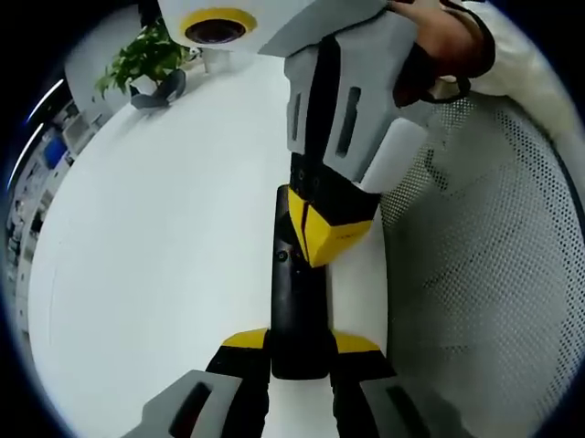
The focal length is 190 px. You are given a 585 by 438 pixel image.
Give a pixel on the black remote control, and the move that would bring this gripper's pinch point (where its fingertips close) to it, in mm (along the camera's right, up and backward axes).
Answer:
[296,301], offset (-1, 4, -2)

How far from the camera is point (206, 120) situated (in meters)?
0.257

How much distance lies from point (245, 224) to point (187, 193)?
86 mm

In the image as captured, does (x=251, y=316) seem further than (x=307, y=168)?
Yes

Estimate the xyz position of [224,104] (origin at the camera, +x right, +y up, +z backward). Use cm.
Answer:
(-14.5, 24.2, -28.4)

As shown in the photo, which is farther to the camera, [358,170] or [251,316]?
[251,316]

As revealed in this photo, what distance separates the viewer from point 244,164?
200 mm

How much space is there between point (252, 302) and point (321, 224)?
0.084m

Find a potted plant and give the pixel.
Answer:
[142, 58]

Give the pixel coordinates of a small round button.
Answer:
(283, 256)

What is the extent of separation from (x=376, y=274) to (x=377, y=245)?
2.6 cm

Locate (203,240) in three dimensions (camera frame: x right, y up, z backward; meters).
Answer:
(-0.088, -0.007, -0.158)

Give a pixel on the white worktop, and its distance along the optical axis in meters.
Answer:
(155, 255), 0.150 meters

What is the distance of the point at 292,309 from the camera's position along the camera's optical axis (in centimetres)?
12.4

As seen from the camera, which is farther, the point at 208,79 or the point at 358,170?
the point at 208,79

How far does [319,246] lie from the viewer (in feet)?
0.327

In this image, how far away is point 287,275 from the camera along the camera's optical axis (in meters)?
0.134

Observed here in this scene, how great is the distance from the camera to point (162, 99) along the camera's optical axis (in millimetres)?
292

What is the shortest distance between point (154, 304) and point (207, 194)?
12.2 centimetres

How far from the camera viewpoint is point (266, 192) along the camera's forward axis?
0.182 m

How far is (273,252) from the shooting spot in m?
0.144
